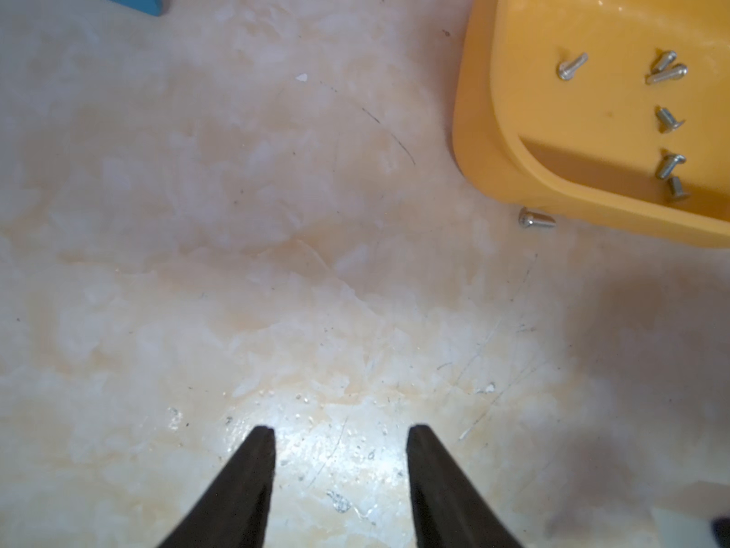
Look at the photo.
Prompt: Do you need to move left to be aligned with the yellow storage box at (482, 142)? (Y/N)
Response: N

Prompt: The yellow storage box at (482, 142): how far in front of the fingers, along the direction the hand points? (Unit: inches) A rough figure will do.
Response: 4 inches

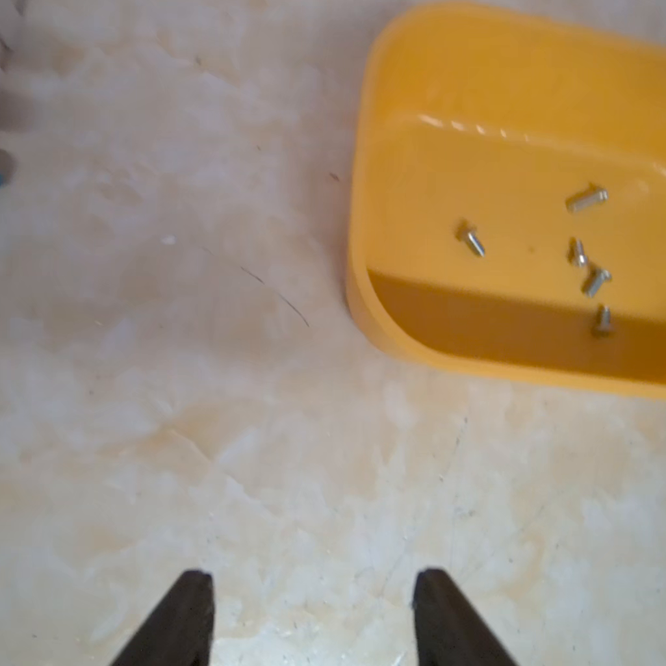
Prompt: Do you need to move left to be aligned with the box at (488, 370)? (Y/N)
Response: N

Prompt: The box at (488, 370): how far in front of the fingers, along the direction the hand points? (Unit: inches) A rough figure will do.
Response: 4 inches

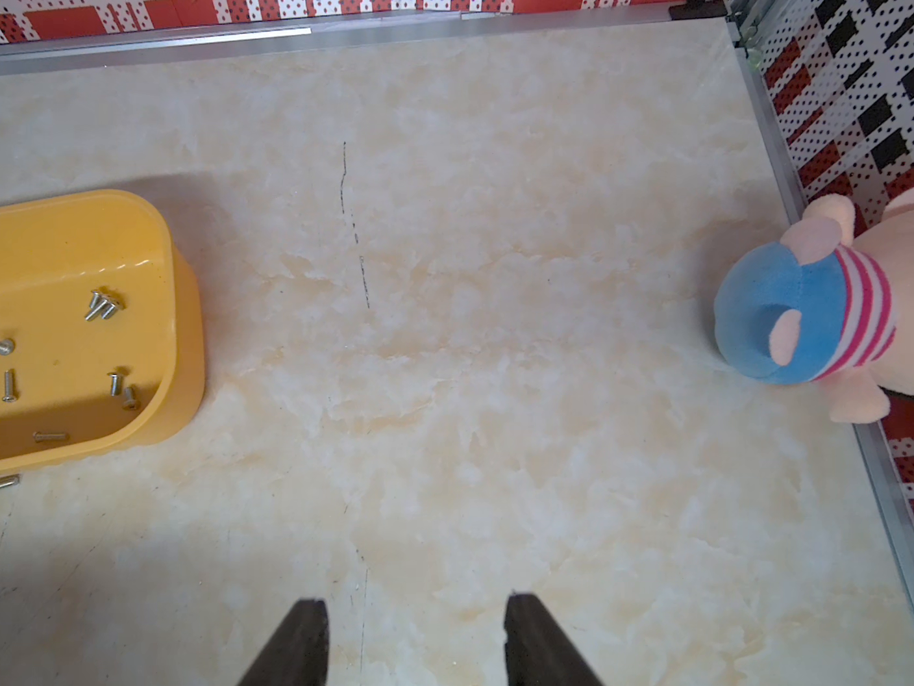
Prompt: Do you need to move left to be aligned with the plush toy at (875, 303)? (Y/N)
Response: N

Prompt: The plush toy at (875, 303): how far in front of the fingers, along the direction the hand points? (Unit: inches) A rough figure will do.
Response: 8 inches

